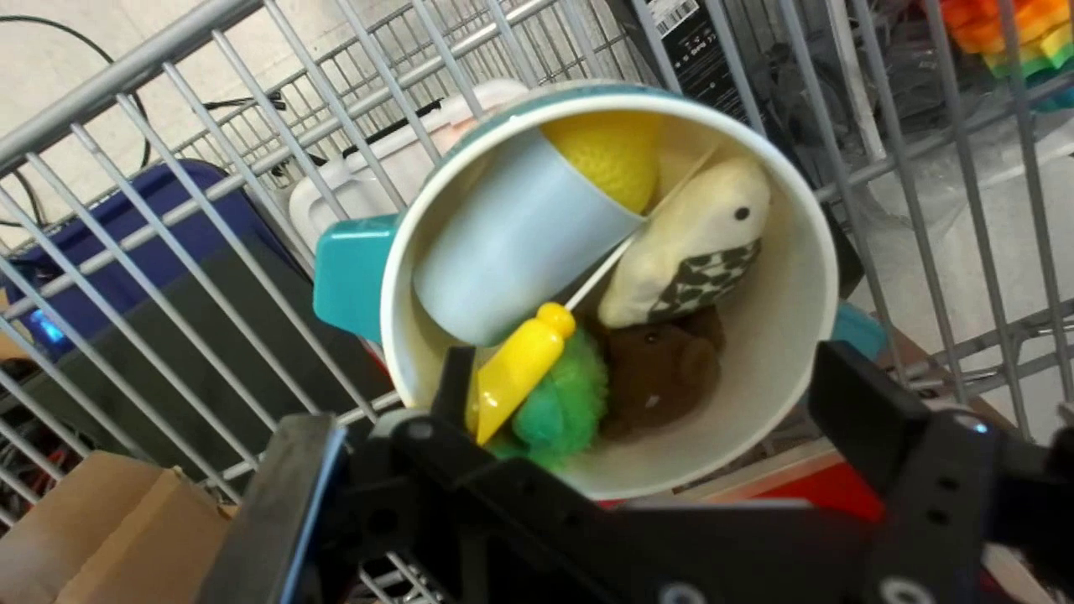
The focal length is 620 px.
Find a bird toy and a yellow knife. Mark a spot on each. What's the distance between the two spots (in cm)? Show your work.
Bird toy: pixel (688, 243), depth ≈ 16.9 cm
Yellow knife: pixel (527, 366), depth ≈ 17.5 cm
Gap across the image ≈ 5.6 cm
Depth gap = 17.5 - 16.9 = 0.6 cm
Distance = sqrt(gap across the image^2 + depth gap^2) = sqrt(5.6^2 + 0.6^2) = 5.6 cm
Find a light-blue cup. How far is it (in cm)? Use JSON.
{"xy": [529, 240], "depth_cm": 17.7}
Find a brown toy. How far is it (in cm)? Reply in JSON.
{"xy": [658, 378], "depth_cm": 19.9}
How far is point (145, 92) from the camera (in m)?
0.902
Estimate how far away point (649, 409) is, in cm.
20.3
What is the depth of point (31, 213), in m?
0.971
